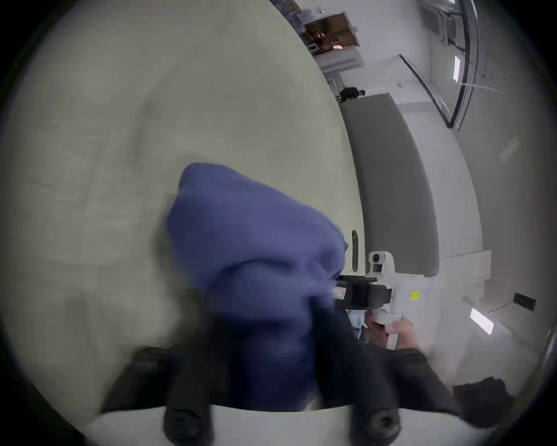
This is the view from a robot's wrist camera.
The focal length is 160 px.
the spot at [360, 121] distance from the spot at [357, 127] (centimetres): 6.6
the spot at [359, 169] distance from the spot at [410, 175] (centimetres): 35.1
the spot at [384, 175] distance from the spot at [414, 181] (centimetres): 20.8
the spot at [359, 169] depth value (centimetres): 98.3
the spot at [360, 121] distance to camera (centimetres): 100.6
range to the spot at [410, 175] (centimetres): 80.5
